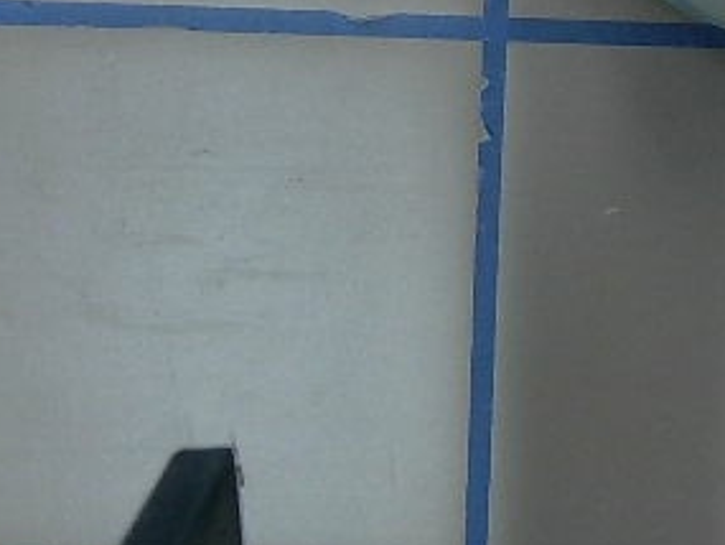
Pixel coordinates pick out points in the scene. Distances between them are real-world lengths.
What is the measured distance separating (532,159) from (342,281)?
0.310 feet

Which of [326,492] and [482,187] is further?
[326,492]

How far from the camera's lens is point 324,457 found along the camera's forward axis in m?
0.520

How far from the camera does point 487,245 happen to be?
494 mm

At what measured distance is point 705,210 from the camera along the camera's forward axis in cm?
48.1

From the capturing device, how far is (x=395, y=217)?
0.495 meters

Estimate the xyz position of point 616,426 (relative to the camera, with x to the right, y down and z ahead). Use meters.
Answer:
(0.108, 0.066, 0.505)

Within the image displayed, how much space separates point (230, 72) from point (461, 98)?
9.4 cm

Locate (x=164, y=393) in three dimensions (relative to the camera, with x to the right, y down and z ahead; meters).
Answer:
(-0.082, 0.050, 0.521)

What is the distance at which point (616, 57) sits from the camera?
1.546ft

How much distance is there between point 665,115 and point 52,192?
0.831ft

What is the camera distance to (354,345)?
0.508 m

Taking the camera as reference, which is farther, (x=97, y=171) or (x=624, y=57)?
(x=97, y=171)

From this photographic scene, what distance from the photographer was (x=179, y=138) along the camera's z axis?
49.6 centimetres

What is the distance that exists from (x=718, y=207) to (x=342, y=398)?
17.8 cm

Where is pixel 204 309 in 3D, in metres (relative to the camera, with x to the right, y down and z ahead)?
(-0.065, 0.015, 0.511)

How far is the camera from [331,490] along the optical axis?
523 millimetres

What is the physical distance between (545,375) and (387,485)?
0.083 metres

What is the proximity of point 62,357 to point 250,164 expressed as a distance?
4.53 inches

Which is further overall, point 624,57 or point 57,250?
point 57,250

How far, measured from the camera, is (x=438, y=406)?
1.675 ft
